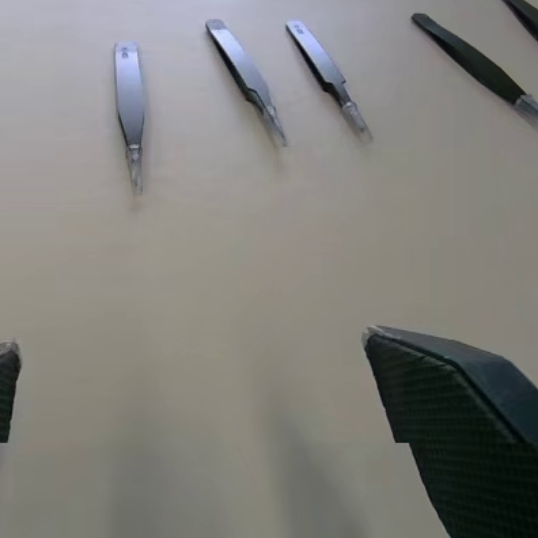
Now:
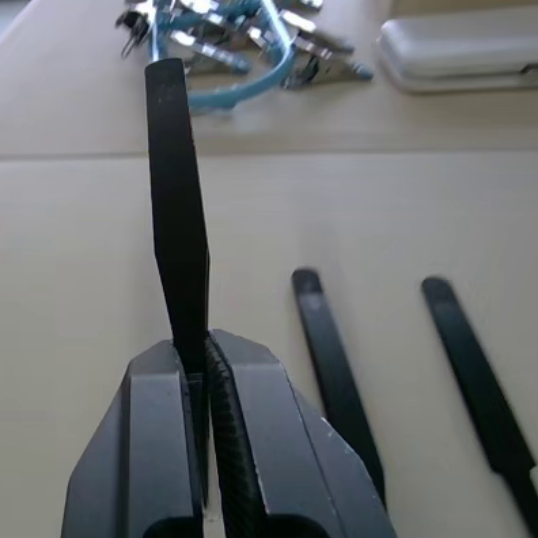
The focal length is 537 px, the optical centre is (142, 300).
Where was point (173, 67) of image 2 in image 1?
out of view
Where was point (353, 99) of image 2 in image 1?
out of view
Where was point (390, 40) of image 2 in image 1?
out of view
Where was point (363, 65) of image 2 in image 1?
out of view
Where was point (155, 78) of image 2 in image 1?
out of view
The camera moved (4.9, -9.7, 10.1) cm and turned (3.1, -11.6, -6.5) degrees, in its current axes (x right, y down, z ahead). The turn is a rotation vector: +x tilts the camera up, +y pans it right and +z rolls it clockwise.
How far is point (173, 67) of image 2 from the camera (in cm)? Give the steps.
In image 1: out of view, so can't triangulate
Estimated depth ~ 11.8 cm
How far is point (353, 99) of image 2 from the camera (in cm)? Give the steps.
In image 1: out of view, so can't triangulate
Estimated depth ~ 25.3 cm
